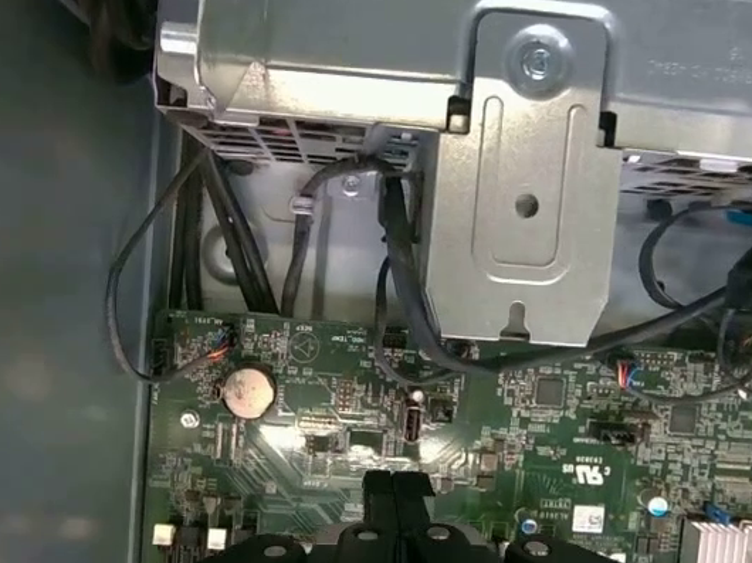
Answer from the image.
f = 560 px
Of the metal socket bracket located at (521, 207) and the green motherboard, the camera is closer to the metal socket bracket.
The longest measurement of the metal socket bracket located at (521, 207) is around 82 millimetres.
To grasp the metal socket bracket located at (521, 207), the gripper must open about 50 millimetres.
